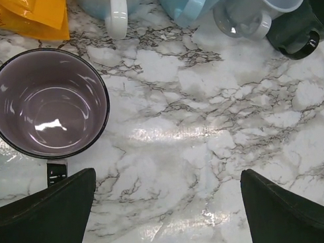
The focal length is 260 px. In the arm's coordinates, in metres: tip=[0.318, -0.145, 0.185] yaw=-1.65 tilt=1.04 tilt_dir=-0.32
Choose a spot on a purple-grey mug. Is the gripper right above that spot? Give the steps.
Purple-grey mug: pixel (48, 103)
Where the gripper would land: (117, 174)
Offset right in the picture: about -0.078 m
Offset up in the picture: about 0.075 m
Picture right, in the arm's axes = (cos(yaw), sin(yaw)) = (cos(-1.65), sin(-1.65)) = (-0.079, -0.997)
Picture up, in the arm's axes = (-sin(yaw), cos(yaw)) = (0.997, -0.079)
Move = offset right * picture right + offset up * picture up = -0.078 * (-0.079, -0.997) + 0.075 * (0.997, -0.079) = (0.081, 0.072) m
New position = tip + move = (0.318, -0.145) + (0.081, 0.072) = (0.399, -0.073) m
Distance to move = sqrt(0.081^2 + 0.072^2) = 0.108 m
Lined up (within 0.02 m)? 0.108 >= 0.02, so no
